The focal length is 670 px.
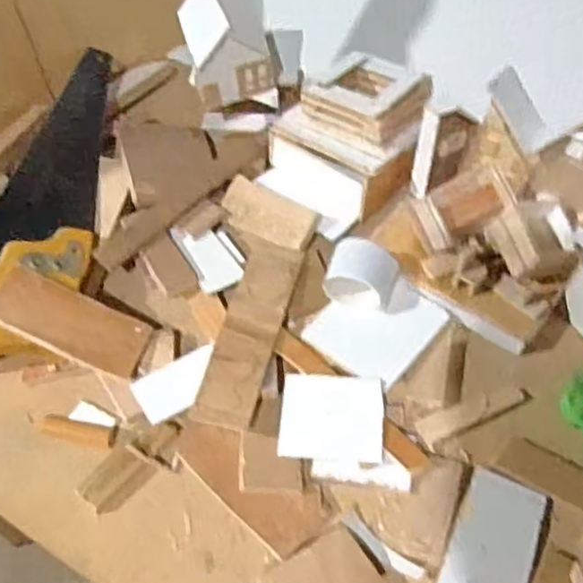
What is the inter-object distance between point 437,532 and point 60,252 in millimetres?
410

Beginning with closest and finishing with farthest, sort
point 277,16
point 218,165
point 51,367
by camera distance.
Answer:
point 51,367 < point 218,165 < point 277,16

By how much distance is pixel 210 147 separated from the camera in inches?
29.88

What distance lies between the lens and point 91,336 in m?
0.569

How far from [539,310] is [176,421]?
334 mm

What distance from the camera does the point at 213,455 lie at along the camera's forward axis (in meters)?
0.546

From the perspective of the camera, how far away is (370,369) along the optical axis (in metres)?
0.594

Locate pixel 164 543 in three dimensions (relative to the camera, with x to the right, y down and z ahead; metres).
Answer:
(-0.100, 0.198, 0.513)

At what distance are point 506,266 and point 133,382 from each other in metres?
0.354

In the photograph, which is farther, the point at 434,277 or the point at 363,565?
the point at 434,277

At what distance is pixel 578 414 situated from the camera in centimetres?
54.1

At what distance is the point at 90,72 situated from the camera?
0.772 meters

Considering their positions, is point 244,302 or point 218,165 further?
point 218,165

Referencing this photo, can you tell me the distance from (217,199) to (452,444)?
33.7 centimetres

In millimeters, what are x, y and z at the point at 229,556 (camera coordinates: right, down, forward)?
(-48, 205, 505)

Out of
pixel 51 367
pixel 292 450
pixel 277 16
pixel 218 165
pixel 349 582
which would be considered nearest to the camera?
pixel 349 582

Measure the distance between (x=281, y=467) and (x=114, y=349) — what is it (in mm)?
176

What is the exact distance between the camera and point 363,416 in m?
0.554

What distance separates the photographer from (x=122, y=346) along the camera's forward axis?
1.890 ft

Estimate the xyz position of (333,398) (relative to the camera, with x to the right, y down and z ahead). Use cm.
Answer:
(3.5, 9.1, 56.8)

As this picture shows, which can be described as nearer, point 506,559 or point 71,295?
point 506,559

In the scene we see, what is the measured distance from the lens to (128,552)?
1.661ft

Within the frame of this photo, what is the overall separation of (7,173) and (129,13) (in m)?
0.274
